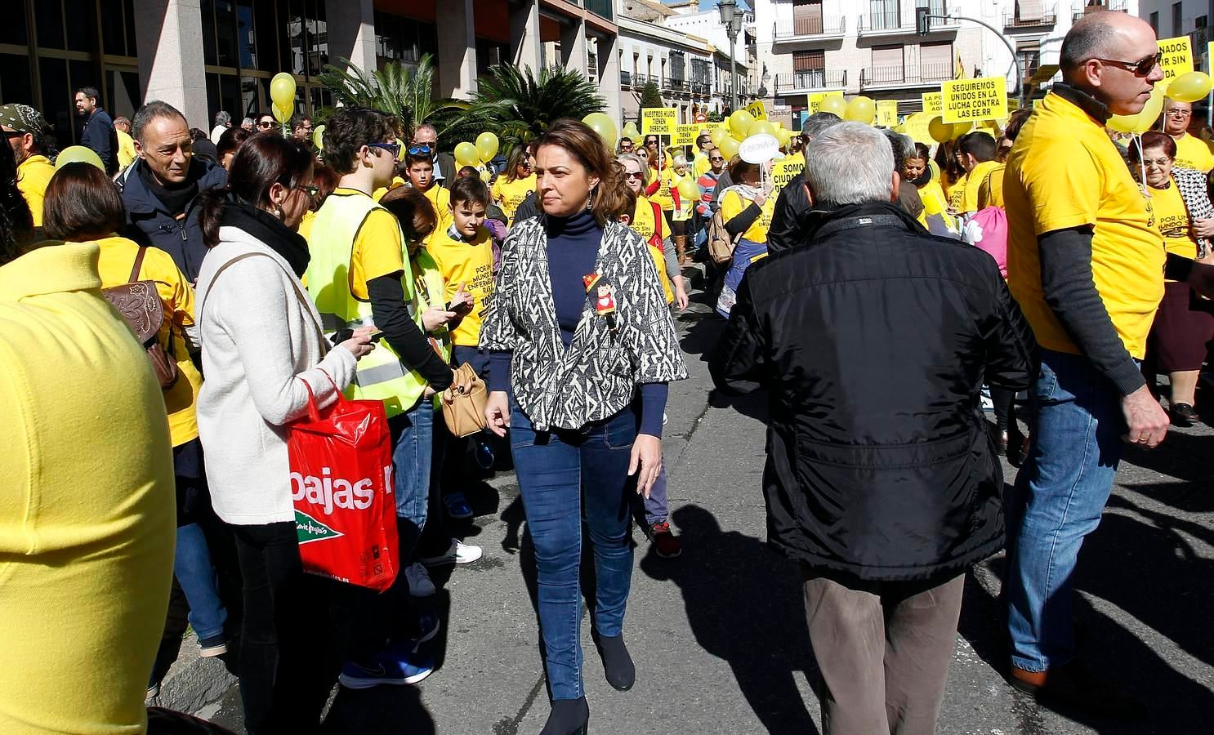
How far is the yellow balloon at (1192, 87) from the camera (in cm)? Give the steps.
Edges: (1166, 87), (1213, 89)
Physical size ≈ 38.8 cm
Size in the image = √((1213 − 1166)² + (89 − 87)²) = 47 px
Focal length ≈ 1000 px
Distance from the camera = focal length × physical size / size in the image = 1000 × 38.8 / 47 = 825.5 cm
